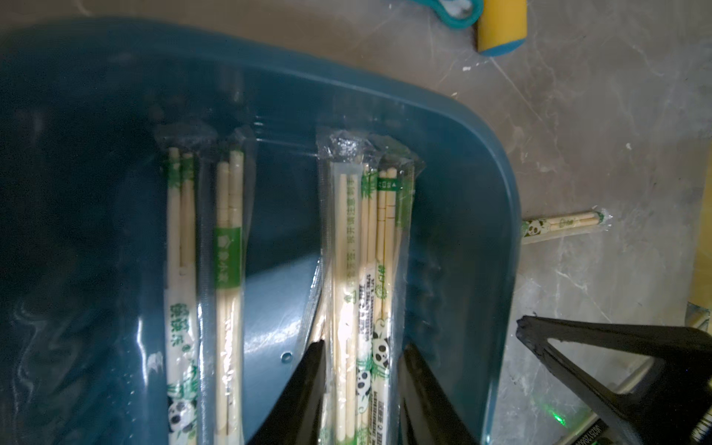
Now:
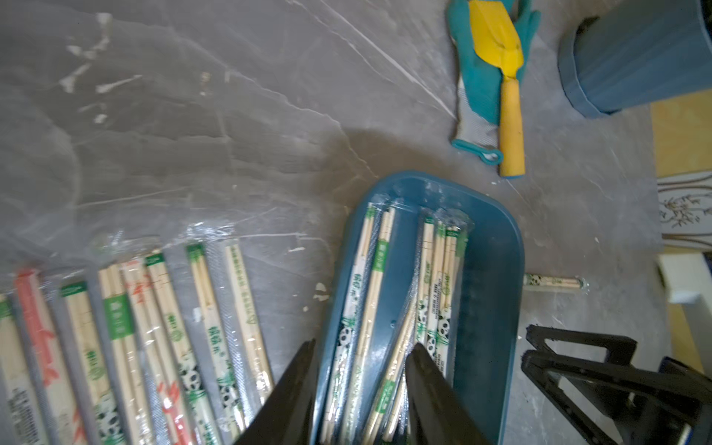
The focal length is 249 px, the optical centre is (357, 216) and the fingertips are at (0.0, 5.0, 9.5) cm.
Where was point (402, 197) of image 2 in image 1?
[257, 118]
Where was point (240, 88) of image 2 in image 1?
out of view
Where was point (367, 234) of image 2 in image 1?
[183, 219]
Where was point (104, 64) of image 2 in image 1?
out of view
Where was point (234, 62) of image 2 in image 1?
out of view
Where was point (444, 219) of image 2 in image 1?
[370, 158]
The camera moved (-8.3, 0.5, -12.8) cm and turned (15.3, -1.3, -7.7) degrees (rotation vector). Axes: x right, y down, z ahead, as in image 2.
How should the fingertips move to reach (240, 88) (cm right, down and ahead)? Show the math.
Match in image 1: out of view, so can't triangulate
Depth by eye ≈ 20.6 cm
Right of the camera ≈ -9.7 cm
Down from the camera ≈ -10.0 cm
Offset = (right, down, depth) - fingertips = (-9.7, -10.0, 20.6) - (0.0, 5.0, 9.5) = (-9.7, -15.0, 11.1) cm
Between the fingers? no
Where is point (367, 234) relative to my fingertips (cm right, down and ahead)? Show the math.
Match in image 1: (183, 219)
Lens distortion: small
Without the rotation = (183, 219) rotated by (-15.3, 1.3, 7.7) degrees = (183, 263)
Disparity in x = 183 - 367 = -184 px
Pixels from centre = 183 - 357 = -174 px
Depth = (focal length × move right - pixels from centre × move ahead) / disparity = (249 × (-8.3) - (-174) × (-12.8)) / (-184) = (-2066.7 - 2227.2) / (-184) = -4293.9 / (-184) = 23.3 cm
Right of the camera ≈ 0.9 cm
Down from the camera ≈ 1.5 cm
Offset = (right, down, depth) - fingertips = (0.9, 1.5, 23.3) - (0.0, 5.0, 9.5) = (0.9, -3.5, 13.8) cm
Between the fingers? no
